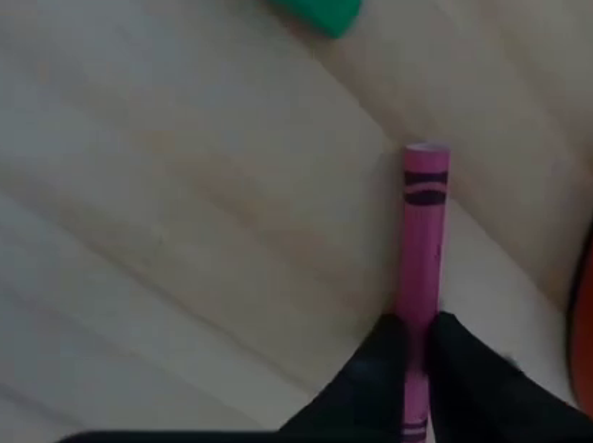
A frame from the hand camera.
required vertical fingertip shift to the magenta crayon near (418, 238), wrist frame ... 0.03 meters up
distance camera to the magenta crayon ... 0.09 meters
